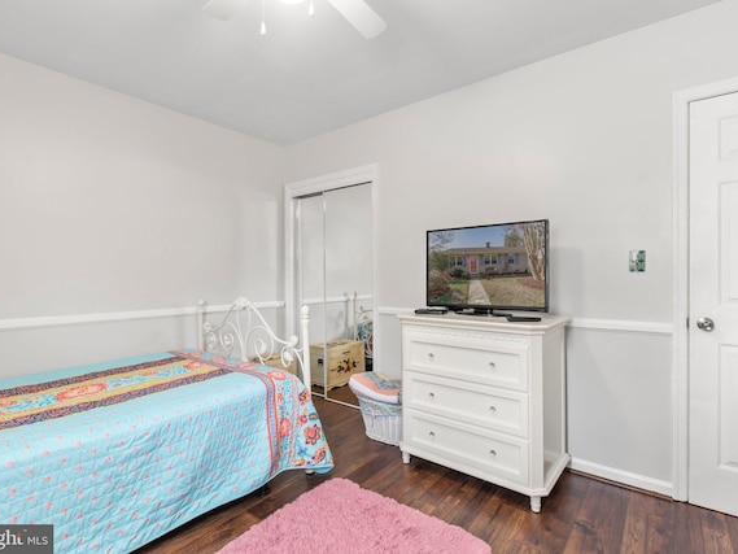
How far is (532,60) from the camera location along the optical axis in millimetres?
2342

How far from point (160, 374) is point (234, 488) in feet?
2.80

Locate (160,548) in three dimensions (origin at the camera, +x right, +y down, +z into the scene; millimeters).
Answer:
(-922, 1201, 1689)

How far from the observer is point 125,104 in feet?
9.43

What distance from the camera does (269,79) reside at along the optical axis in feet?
8.62

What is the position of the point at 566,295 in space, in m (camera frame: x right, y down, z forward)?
(1.21, 0.11, 2.26)

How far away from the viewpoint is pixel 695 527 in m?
1.72

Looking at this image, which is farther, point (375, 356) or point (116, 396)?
point (375, 356)

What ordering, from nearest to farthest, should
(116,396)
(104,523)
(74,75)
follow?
1. (104,523)
2. (116,396)
3. (74,75)

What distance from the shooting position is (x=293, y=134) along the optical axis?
364 cm

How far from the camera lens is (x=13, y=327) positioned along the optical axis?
94.4 inches

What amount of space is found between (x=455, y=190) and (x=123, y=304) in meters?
2.62

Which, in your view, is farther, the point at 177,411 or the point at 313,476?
the point at 313,476

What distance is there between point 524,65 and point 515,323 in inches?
66.9

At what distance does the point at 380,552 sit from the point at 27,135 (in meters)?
3.16

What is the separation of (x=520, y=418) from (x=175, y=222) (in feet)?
9.63

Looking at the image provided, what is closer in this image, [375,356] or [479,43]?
[479,43]

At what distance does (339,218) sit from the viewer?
11.6ft

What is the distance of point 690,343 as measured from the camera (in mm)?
1915

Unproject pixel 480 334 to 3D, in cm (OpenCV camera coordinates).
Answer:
(62, 31, 205)

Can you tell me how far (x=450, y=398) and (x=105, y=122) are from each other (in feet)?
10.1

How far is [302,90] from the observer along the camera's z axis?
276 cm

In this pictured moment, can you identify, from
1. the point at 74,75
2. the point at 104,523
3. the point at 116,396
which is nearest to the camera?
the point at 104,523
